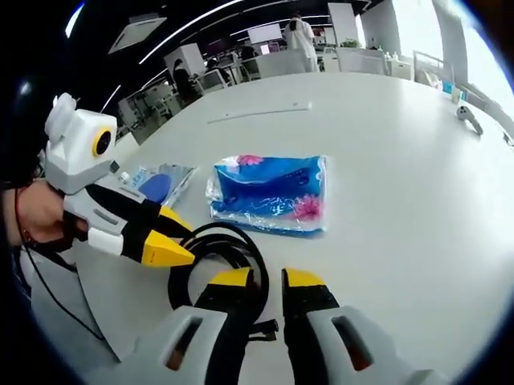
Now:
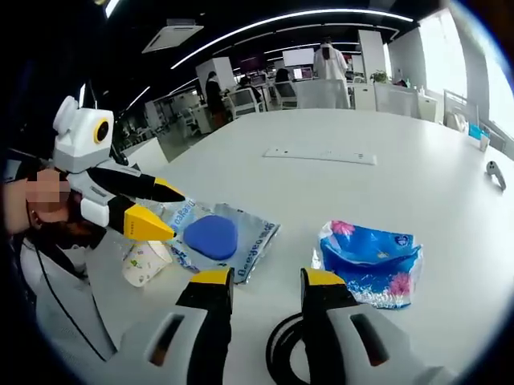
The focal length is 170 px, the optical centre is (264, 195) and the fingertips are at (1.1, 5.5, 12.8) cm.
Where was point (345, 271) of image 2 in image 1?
[243, 196]
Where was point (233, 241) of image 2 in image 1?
[165, 188]
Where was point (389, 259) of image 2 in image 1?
[284, 176]
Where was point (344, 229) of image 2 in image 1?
[251, 161]
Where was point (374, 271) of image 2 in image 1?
[273, 192]
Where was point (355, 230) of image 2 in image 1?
[263, 161]
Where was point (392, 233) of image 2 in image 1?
[305, 158]
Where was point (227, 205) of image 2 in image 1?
[166, 164]
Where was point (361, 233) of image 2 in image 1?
[268, 162]
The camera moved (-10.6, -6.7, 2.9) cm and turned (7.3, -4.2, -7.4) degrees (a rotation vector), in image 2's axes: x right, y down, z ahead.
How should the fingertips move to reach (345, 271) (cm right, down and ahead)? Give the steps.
Same point in image 1: (243, 196)
Lens distortion: too large to triangulate
Depth by eye ≈ 16.9 cm
Right of the camera ≈ 9.6 cm
Down from the camera ≈ 9.0 cm
Offset = (right, down, depth) − fingertips = (9.6, 9.0, 16.9) − (1.1, 5.5, 12.8) = (8.5, 3.5, 4.1) cm
Between the fingers? no
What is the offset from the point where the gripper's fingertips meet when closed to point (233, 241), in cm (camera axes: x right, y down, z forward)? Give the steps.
Same point in image 1: (165, 188)
Lens distortion: too large to triangulate
Depth by eye ≈ 24.2 cm
Right of the camera ≈ -4.6 cm
Down from the camera ≈ 6.9 cm
Offset = (right, down, depth) − fingertips = (-4.6, 6.9, 24.2) − (1.1, 5.5, 12.8) = (-5.7, 1.4, 11.4) cm
Between the fingers? no
